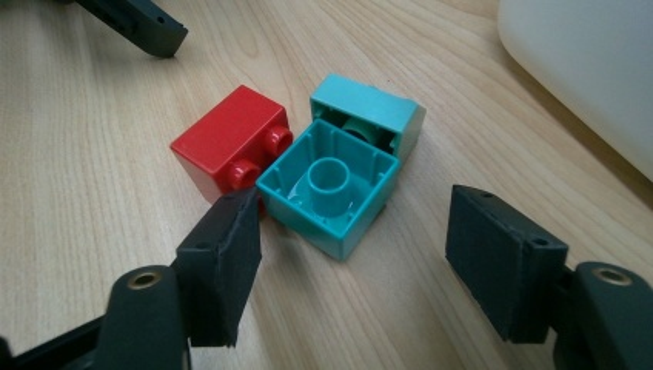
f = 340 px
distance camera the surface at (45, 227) 12.0 cm.
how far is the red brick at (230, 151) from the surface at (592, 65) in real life 12.2 cm.
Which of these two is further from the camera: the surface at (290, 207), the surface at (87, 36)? The surface at (87, 36).
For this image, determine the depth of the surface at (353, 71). 15.6 cm.
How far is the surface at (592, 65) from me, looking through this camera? 11.1 cm.
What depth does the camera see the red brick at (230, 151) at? 9.5 cm.
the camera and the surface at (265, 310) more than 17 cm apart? No.
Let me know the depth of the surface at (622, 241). 10.8 cm.
